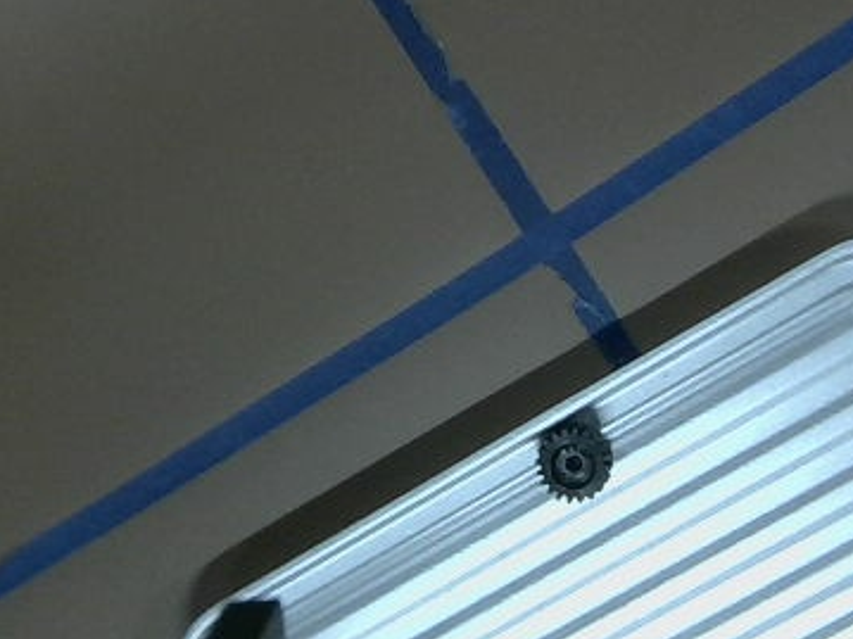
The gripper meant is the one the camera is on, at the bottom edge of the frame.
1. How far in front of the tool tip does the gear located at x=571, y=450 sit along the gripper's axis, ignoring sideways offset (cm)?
15.6 cm
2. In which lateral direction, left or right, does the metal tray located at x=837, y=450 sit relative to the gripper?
right
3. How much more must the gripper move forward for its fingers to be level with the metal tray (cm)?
16.1 cm
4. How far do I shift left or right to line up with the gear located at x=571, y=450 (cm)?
0.1 cm to the left
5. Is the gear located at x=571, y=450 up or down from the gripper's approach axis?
down
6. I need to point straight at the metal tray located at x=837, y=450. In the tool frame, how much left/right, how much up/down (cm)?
7.7 cm to the right / 2.6 cm down
